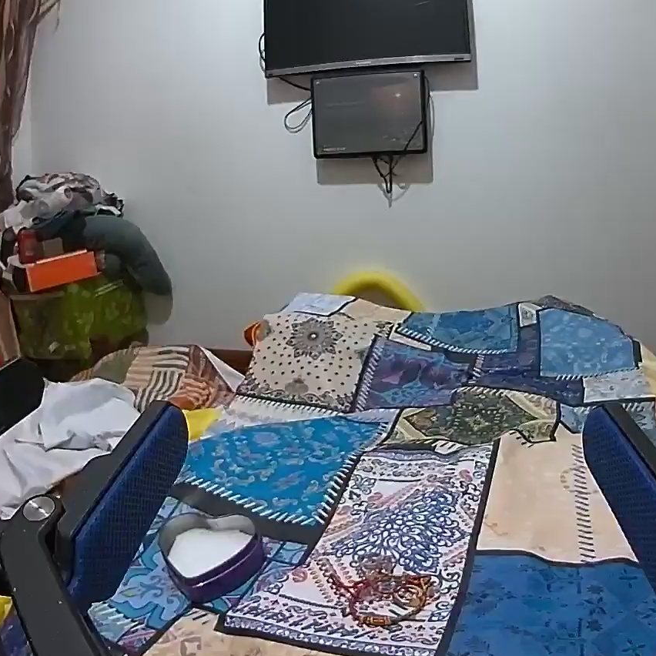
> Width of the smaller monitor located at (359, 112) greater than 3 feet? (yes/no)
no
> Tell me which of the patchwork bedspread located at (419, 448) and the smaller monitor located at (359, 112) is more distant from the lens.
the smaller monitor
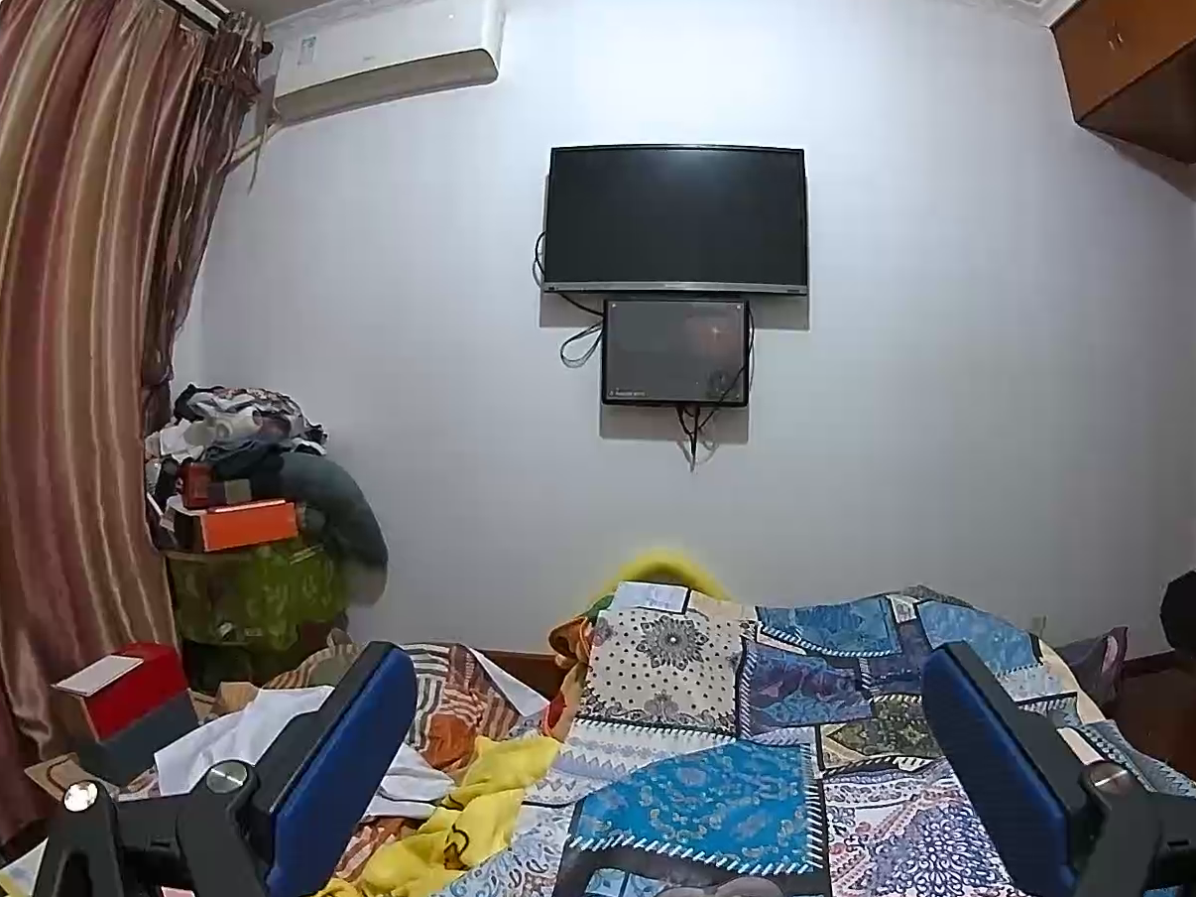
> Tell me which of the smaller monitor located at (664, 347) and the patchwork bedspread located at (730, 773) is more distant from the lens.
the smaller monitor
